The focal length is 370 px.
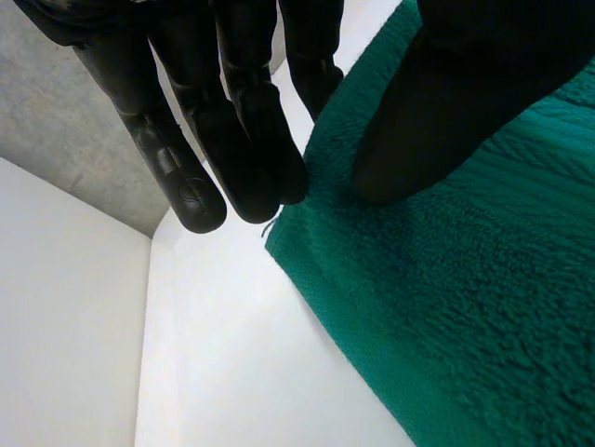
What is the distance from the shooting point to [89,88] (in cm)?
51.2

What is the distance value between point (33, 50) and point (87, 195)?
206 mm

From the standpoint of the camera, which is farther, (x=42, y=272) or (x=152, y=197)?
(x=152, y=197)

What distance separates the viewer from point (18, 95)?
0.492 metres

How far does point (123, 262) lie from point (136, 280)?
0.038 m

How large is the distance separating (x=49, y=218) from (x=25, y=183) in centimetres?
7.5

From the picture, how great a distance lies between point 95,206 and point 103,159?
7.9 cm

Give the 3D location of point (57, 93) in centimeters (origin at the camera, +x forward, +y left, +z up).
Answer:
(50.4, 33.6, 18.5)

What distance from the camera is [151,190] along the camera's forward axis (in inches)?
23.63

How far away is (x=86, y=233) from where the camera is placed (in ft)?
1.643

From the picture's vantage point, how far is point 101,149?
55.1 cm

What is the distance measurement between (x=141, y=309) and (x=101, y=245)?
125 mm

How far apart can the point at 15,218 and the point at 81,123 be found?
0.569 feet

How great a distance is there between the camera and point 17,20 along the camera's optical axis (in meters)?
0.459

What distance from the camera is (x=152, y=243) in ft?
1.925

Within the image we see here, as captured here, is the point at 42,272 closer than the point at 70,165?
Yes

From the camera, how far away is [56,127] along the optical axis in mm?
521

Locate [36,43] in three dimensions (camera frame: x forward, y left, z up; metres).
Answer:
(0.474, 0.342, 0.240)

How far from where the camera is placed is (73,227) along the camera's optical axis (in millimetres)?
491

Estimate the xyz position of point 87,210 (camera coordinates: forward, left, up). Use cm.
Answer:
(55.0, 31.9, 2.4)
